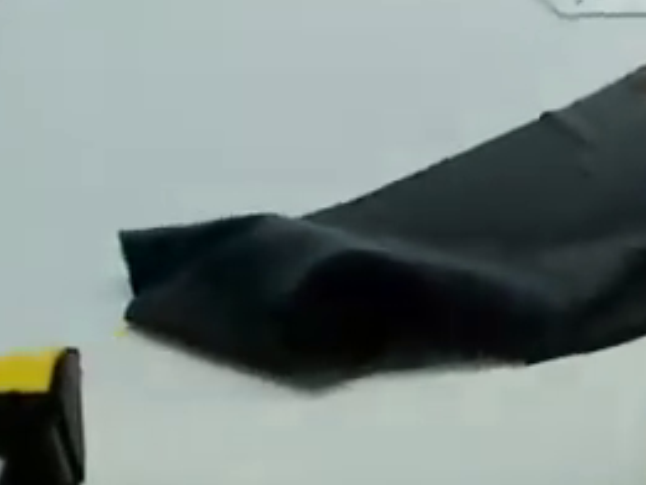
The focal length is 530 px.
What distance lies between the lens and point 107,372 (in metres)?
0.190

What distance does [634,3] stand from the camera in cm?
39.6

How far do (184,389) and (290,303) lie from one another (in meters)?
0.055

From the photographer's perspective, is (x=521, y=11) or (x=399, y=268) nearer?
(x=399, y=268)

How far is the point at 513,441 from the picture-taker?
0.156m

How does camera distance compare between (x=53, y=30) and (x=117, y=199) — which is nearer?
(x=117, y=199)

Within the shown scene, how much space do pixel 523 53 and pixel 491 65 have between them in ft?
0.111

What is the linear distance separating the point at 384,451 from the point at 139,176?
19.0 cm

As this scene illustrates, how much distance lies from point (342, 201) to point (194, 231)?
0.075 meters

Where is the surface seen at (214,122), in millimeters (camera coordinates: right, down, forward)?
(-65, -70, 301)

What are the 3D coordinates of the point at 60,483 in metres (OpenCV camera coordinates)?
(-0.049, 0.048, 0.082)

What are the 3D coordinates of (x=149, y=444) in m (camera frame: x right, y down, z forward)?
(-0.061, 0.073, 0.169)

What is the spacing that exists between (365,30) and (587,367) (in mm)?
300

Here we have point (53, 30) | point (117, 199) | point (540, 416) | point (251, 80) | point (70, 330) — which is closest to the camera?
point (540, 416)

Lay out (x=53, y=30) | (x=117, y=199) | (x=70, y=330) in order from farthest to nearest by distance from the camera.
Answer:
(x=53, y=30)
(x=117, y=199)
(x=70, y=330)

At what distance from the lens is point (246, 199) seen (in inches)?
9.89

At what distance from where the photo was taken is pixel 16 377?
92 millimetres

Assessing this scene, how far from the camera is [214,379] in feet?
0.608

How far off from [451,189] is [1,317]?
22.0cm

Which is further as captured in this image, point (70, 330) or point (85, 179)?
point (85, 179)

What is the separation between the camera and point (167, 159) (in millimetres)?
278

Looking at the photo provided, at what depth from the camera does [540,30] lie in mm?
360

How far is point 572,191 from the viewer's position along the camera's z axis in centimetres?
22.9
